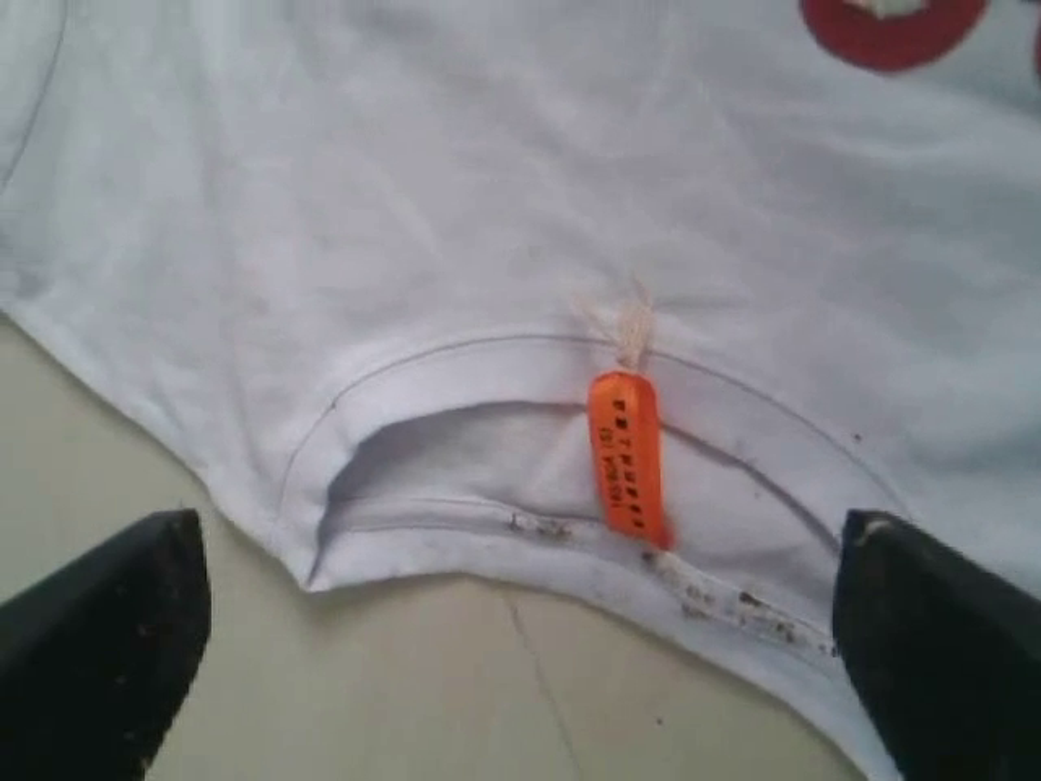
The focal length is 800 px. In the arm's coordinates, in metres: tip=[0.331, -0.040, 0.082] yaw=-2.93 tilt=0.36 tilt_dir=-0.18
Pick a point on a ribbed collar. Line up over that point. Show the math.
Ribbed collar: at (490, 521)
Spot straight below the gripper: (638, 408)
Gap right in the image ≈ -0.045 m
Gap up in the image ≈ -0.043 m
Image right, in the arm's axes = (cos(yaw), sin(yaw)) = (cos(-2.93), sin(-2.93)) = (-0.978, -0.210)
Image up, in the arm's axes = (-sin(yaw), cos(yaw)) = (0.210, -0.978)
Move = gap right × image right + gap up × image up = -0.045 × (-0.978, -0.210) + (-0.043) × (0.210, -0.978) = (0.035, 0.052) m
Target = tip + move = (0.331, -0.040) + (0.035, 0.052) = (0.366, 0.012) m
Distance to move = √(0.035² + 0.052²) = 0.063 m
Lined up before the move (within 0.02 m)? 0.063 ≥ 0.02, so no
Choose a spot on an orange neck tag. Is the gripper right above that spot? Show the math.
Orange neck tag: at (630, 458)
Spot straight below the gripper: (638, 408)
Gap right in the image ≈ -0.002 m
Gap up in the image ≈ -0.013 m
Image right, in the arm's axes = (cos(yaw), sin(yaw)) = (cos(-2.93), sin(-2.93)) = (-0.978, -0.210)
Image up, in the arm's axes = (-sin(yaw), cos(yaw)) = (0.210, -0.978)
Move = gap right × image right + gap up × image up = -0.002 × (-0.978, -0.210) + (-0.013) × (0.210, -0.978) = (-0.001, 0.013) m
Target = tip + move = (0.331, -0.040) + (-0.001, 0.013) = (0.330, -0.027) m
Distance to move = √((-0.001)² + 0.013²) = 0.013 m
Lined up (within 0.02 m)? 0.013 < 0.02, so yes
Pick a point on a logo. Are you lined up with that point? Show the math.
Logo: at (893, 25)
Spot straight below the gripper: (638, 408)
Gap right in the image ≈ 0.050 m
Gap up in the image ≈ 0.090 m
Image right, in the arm's axes = (cos(yaw), sin(yaw)) = (cos(-2.93), sin(-2.93)) = (-0.978, -0.210)
Image up, in the arm's axes = (-sin(yaw), cos(yaw)) = (0.210, -0.978)
Move = gap right × image right + gap up × image up = 0.050 × (-0.978, -0.210) + 0.090 × (0.210, -0.978) = (-0.030, -0.099) m
Target = tip + move = (0.331, -0.040) + (-0.030, -0.099) = (0.301, -0.139) m
Distance to move = √((-0.030)² + (-0.099)²) = 0.103 m
Lined up (within 0.02 m)? 0.103 ≥ 0.02, so no
